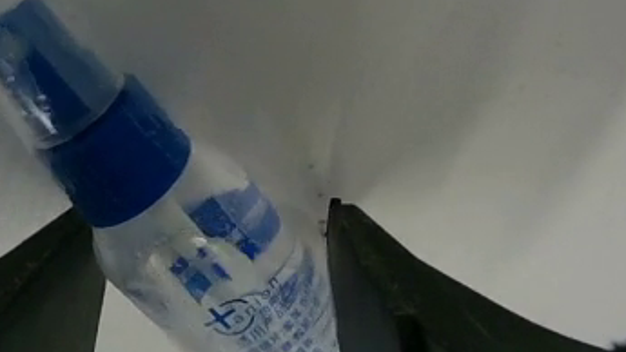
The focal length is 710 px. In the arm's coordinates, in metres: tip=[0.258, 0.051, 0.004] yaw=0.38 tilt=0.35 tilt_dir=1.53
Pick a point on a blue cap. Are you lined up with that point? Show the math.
Blue cap: at (104, 136)
Going straight down, the gripper lands at: (214, 218)
Offset right in the image: about -0.020 m
Offset up in the image: about 0.032 m
Image right, in the arm's axes = (cos(yaw), sin(yaw)) = (cos(0.38), sin(0.38)) = (0.929, 0.371)
Image up, in the arm's axes = (-sin(yaw), cos(yaw)) = (-0.371, 0.929)
Move = offset right * image right + offset up * image up = -0.020 * (0.929, 0.371) + 0.032 * (-0.371, 0.929) = (-0.030, 0.022) m
New position = tip + move = (0.258, 0.051) + (-0.030, 0.022) = (0.228, 0.073) m
Length of the move = sqrt((-0.030)^2 + 0.022^2) = 0.037 m
Lined up (within 0.02 m)? 0.037 >= 0.02, so no
